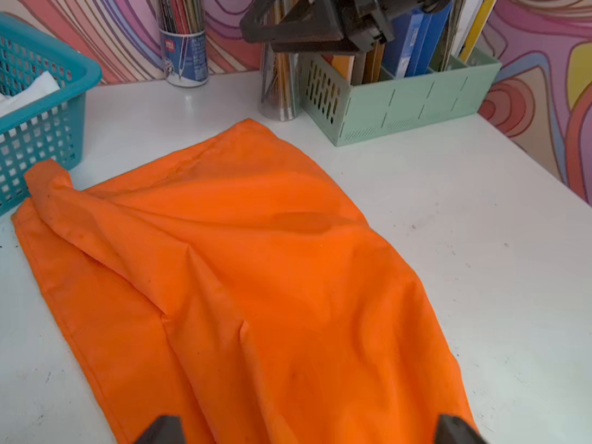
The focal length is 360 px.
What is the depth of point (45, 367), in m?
0.289
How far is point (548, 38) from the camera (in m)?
0.607
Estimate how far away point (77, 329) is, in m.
0.311
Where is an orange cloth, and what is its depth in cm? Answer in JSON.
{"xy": [306, 341], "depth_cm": 34.1}
